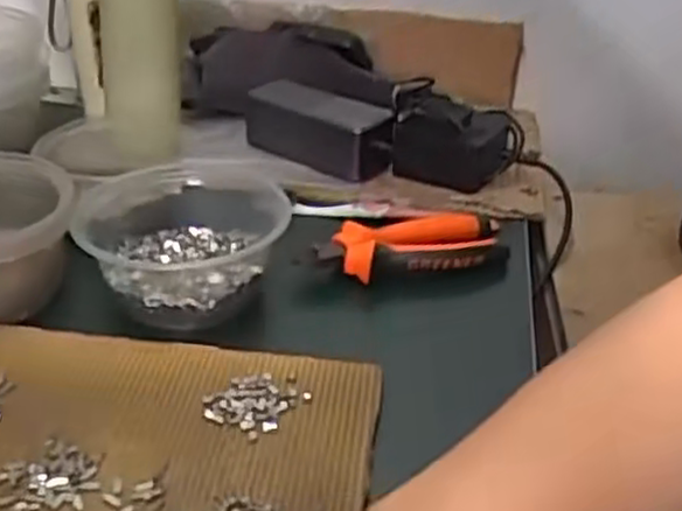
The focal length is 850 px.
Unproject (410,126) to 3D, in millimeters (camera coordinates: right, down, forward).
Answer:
(55, -102, 673)

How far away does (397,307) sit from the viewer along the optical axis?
585 mm

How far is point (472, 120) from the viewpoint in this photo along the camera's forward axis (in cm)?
67.5

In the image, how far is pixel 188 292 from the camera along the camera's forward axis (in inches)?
20.58

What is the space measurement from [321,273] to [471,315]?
119mm

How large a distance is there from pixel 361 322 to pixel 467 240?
0.096 m

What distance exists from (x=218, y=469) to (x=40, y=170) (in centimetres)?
24.8

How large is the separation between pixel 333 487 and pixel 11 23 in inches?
20.12

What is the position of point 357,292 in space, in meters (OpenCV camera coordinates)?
(0.011, 0.025, 0.572)

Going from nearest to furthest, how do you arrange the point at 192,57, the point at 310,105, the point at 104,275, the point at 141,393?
the point at 141,393, the point at 104,275, the point at 310,105, the point at 192,57

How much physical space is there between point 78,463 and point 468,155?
1.268 ft

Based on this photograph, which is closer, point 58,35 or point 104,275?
point 104,275

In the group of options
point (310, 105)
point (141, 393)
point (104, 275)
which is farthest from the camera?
point (310, 105)

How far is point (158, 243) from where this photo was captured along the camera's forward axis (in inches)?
22.83

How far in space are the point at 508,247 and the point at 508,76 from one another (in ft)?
0.999

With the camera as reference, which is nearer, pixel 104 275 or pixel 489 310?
pixel 104 275

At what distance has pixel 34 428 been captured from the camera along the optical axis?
436 millimetres

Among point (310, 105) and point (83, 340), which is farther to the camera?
point (310, 105)

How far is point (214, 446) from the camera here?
1.413 ft

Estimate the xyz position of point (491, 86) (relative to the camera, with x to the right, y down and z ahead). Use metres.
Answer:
(0.148, -0.167, 0.841)

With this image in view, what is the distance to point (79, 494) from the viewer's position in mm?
399

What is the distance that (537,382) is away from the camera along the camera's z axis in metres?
0.346

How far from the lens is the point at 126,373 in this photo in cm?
48.1
